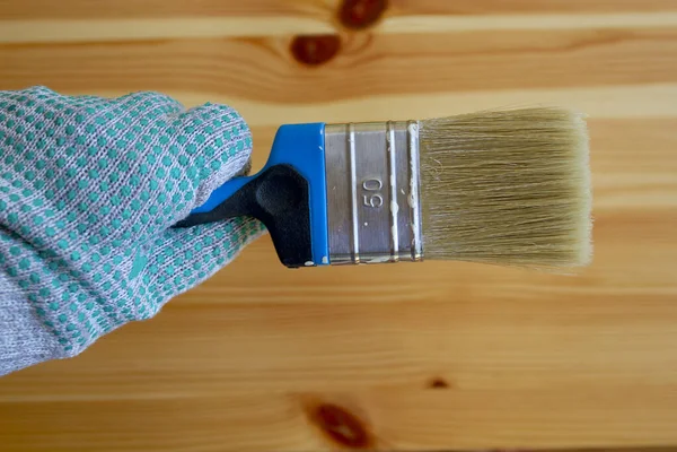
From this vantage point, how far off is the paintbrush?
364 mm, roughly.
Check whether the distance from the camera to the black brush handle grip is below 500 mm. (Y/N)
Y
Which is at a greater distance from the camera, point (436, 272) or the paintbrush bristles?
Point (436, 272) is further.
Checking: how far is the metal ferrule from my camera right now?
362 mm from the camera.
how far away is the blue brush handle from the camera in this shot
Roughly 362 mm from the viewpoint.
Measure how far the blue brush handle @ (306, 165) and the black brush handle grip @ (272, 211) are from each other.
I get 21 mm.
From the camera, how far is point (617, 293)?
The depth is 461 mm.
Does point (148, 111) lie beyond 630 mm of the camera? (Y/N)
N
